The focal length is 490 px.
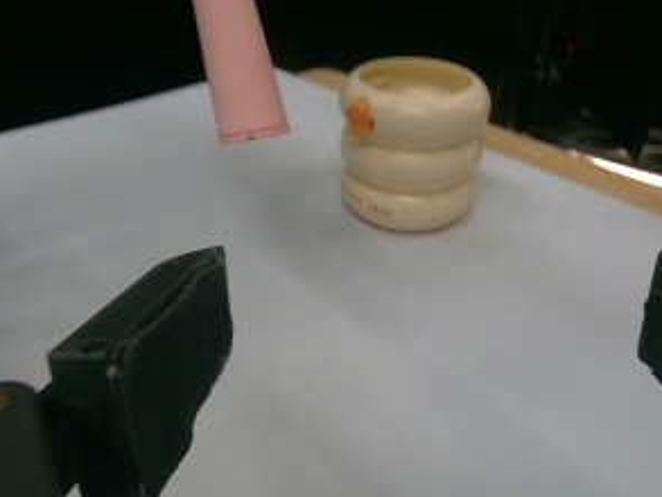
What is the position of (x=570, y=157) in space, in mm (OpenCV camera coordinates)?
(248, -95, 483)

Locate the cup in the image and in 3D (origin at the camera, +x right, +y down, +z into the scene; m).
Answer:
(414, 147), at (0.053, -0.063, 0.305)

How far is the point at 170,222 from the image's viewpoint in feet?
1.212

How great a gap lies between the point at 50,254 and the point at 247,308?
147 millimetres

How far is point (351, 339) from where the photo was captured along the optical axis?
0.891 ft

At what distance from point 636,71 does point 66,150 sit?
1.814m

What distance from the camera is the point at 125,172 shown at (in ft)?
1.415

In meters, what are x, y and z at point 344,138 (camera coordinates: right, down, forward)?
(0.010, -0.076, 0.341)

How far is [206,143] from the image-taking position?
474 mm

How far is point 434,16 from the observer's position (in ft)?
4.728

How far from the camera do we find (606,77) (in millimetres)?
1832

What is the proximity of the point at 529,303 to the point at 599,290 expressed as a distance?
5.1 centimetres

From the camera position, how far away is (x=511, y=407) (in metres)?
0.231

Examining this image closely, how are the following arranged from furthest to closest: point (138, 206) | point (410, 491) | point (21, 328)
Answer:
point (138, 206) > point (21, 328) > point (410, 491)

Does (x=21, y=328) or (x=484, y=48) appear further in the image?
(x=484, y=48)

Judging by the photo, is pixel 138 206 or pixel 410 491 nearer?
pixel 410 491

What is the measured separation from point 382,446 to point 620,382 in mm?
129

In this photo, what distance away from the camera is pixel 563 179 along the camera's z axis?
0.408 meters
